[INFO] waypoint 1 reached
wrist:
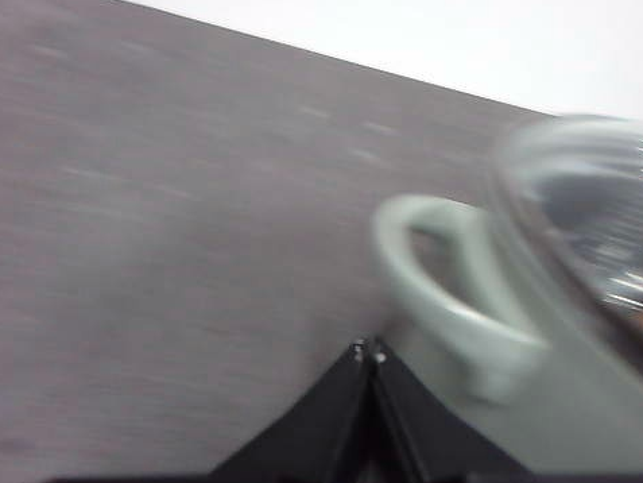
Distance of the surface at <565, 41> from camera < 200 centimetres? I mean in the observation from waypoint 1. Yes
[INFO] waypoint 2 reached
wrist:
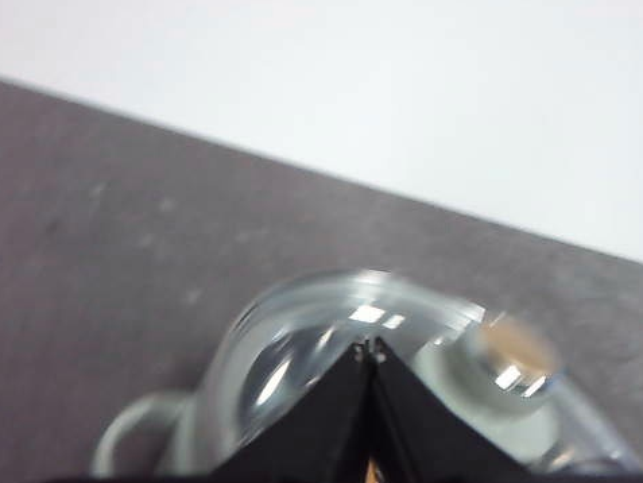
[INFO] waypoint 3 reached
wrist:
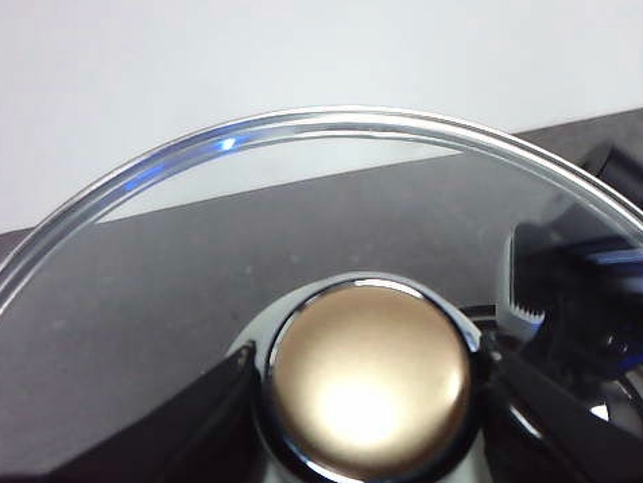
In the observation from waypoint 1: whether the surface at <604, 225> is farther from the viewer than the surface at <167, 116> No
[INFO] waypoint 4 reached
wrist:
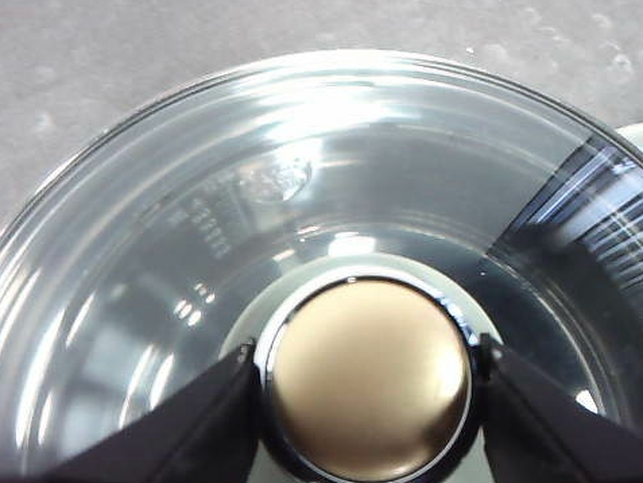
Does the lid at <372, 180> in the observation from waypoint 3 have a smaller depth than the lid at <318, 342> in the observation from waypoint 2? No
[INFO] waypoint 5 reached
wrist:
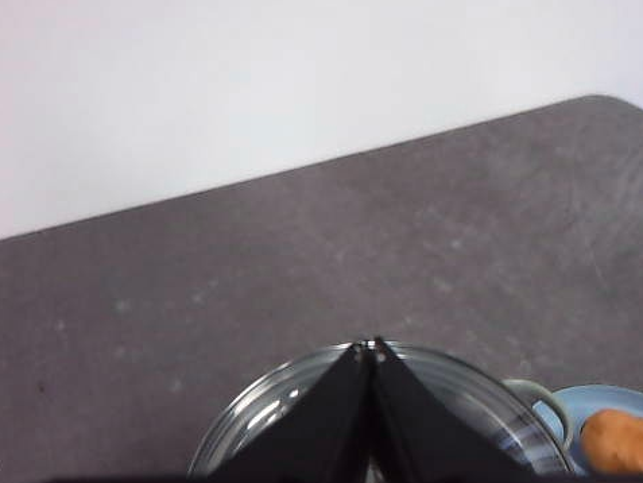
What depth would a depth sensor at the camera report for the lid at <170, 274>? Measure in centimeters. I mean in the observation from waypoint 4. About 20.6 centimetres
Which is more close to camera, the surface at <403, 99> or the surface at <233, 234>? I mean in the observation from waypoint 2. The surface at <233, 234>
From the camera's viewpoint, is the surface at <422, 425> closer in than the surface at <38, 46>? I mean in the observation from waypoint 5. Yes
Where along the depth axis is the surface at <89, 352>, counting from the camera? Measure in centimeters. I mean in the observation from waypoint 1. About 28.7 centimetres
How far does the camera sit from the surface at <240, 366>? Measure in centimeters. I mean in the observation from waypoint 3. About 11.5 centimetres
